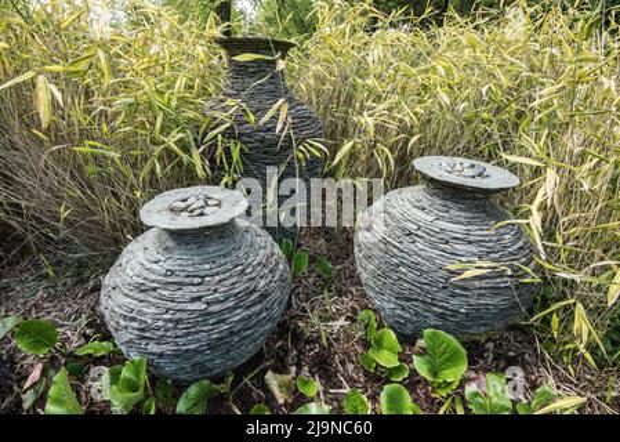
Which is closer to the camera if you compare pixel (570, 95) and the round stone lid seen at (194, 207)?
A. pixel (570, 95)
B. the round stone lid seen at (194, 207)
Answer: B
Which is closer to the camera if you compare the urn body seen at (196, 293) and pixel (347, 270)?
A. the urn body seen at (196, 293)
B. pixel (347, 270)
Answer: A
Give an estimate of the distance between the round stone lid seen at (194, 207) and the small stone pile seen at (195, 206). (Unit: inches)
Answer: 0.2 in
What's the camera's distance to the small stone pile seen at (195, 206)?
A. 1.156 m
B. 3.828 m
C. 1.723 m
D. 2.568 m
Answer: A
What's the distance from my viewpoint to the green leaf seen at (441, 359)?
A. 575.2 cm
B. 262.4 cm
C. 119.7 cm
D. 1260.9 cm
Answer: C
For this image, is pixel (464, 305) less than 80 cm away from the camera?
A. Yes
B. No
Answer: B
